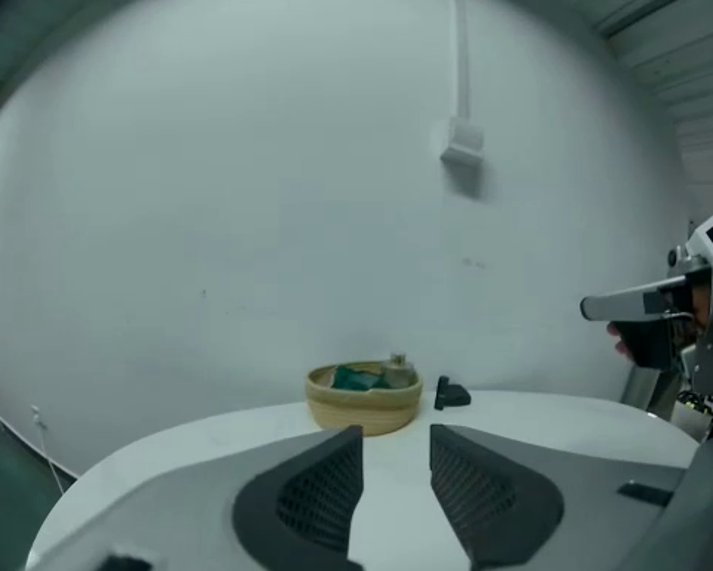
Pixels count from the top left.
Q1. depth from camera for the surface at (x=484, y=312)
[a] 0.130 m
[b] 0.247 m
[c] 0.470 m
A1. [c]

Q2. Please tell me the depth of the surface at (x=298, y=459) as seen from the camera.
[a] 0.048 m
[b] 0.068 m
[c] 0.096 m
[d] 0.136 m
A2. [b]

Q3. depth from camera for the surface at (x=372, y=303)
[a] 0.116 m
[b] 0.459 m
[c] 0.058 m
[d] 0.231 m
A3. [b]

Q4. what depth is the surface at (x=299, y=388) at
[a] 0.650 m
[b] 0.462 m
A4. [b]

